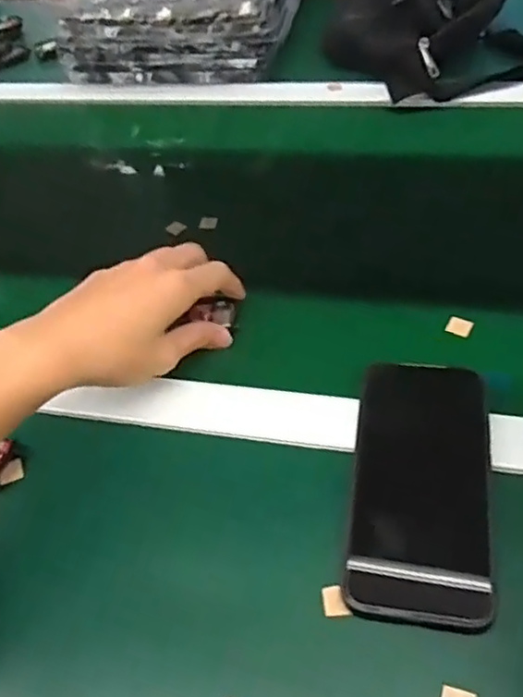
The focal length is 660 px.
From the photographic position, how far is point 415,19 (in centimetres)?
69.6

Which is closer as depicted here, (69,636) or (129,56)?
(69,636)

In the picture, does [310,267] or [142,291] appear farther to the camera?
[310,267]

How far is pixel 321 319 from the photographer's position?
50.9cm

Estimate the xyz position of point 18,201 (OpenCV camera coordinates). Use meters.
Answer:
(-0.366, -0.223, 0.992)

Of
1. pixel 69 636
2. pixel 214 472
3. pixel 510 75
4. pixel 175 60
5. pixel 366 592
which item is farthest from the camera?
pixel 175 60

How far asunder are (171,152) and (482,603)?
0.682m

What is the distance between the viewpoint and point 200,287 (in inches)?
17.76

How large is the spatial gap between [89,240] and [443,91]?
562 mm

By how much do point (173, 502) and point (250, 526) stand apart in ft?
0.193

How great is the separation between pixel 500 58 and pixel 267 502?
624 millimetres

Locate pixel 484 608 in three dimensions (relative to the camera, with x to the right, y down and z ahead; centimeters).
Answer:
(11.3, 13.2, 34.1)

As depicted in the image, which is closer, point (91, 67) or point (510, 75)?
point (510, 75)

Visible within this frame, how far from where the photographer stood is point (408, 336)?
49.9 centimetres

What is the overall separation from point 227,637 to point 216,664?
18 mm

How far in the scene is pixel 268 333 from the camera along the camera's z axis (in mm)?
509

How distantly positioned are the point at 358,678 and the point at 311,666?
32 mm

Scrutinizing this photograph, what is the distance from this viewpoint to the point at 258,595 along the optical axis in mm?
468

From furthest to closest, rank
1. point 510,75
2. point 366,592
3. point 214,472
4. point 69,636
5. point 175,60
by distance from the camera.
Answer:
point 175,60 > point 510,75 > point 214,472 > point 69,636 > point 366,592

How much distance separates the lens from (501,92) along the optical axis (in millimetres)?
695

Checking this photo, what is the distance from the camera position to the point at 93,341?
0.401 meters

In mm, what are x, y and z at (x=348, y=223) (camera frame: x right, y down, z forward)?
(98, -140, 735)

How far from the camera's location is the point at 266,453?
18.99 inches
